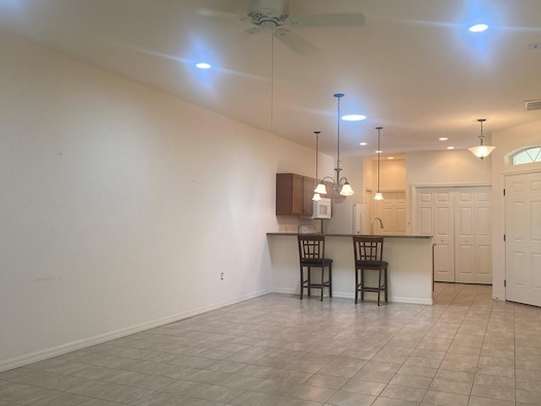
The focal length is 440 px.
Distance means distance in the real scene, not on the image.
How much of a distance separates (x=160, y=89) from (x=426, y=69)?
9.42 ft

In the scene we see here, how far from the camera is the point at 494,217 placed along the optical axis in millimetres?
6899

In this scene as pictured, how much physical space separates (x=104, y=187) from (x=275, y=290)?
3.86 metres

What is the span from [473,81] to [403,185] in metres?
6.39

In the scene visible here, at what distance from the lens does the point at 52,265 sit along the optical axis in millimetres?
3905

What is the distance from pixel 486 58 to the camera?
392 centimetres

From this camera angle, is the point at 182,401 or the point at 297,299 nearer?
the point at 182,401

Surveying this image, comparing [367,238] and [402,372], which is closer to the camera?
[402,372]

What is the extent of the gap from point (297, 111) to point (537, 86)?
2.82 metres

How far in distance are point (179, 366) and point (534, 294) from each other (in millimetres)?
5257

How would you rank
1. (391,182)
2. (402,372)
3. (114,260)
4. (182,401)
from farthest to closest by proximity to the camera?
1. (391,182)
2. (114,260)
3. (402,372)
4. (182,401)

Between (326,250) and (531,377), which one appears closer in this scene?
(531,377)

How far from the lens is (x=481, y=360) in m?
3.80

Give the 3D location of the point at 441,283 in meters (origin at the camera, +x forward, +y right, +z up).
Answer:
(8.69, 3.43, -1.62)

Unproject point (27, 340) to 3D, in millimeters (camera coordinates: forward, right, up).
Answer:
(3701, -2033, -1152)

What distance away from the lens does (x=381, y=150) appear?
915 cm

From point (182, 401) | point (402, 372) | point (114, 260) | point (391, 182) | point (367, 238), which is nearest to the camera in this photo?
point (182, 401)

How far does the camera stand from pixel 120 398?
2.99 m

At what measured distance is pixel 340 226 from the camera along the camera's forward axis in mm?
9831

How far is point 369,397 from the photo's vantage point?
297cm

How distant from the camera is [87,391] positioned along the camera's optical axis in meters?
3.12

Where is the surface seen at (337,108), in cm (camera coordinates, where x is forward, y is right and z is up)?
(577, 88, 124)

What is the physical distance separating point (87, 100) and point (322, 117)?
325 cm
